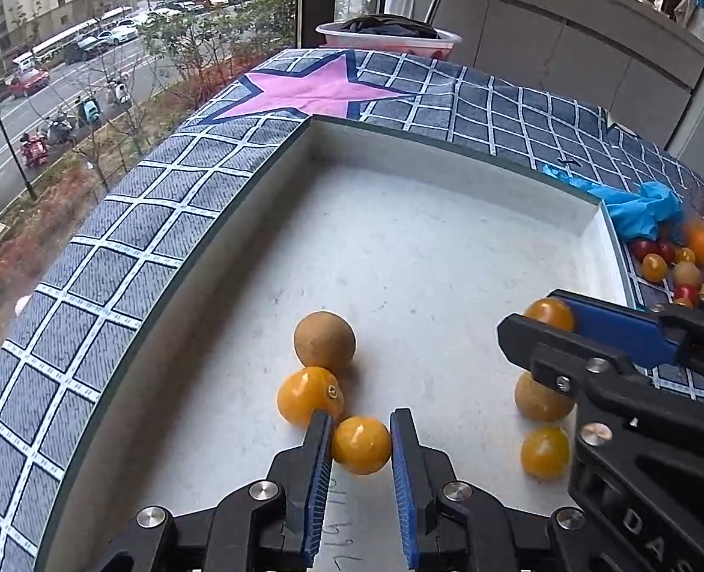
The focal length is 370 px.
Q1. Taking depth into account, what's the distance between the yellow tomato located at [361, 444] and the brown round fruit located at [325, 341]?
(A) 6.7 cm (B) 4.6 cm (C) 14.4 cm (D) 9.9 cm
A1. (B) 4.6 cm

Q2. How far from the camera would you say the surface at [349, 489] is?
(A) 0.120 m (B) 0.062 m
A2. (A) 0.120 m

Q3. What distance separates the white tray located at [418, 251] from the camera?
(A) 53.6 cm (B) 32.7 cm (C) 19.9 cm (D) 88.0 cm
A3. (C) 19.9 cm

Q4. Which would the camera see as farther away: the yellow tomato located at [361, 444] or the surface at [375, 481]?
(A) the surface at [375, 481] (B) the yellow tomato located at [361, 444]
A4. (A) the surface at [375, 481]

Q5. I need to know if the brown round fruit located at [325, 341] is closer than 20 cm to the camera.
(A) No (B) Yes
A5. (B) Yes

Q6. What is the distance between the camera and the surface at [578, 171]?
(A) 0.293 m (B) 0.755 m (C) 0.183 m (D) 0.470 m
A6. (A) 0.293 m

